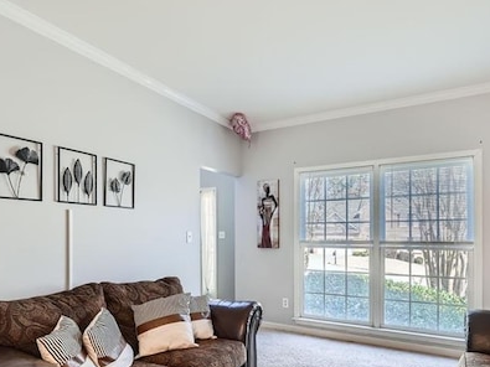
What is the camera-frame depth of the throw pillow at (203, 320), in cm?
260.7
